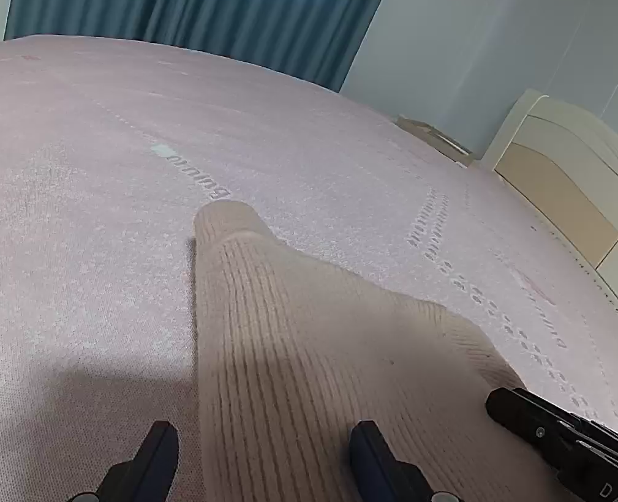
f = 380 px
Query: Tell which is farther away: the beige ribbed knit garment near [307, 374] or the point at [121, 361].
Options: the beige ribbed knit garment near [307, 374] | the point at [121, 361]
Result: the point at [121, 361]
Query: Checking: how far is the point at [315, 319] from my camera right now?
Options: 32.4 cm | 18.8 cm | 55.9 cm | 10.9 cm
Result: 18.8 cm
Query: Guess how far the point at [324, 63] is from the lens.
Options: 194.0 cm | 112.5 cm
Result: 194.0 cm
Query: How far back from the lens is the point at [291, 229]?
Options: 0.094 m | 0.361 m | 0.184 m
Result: 0.361 m
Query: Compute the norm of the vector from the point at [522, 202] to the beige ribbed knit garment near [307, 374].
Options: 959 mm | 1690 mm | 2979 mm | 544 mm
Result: 1690 mm
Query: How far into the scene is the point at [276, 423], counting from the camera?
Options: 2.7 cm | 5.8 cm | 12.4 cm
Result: 12.4 cm
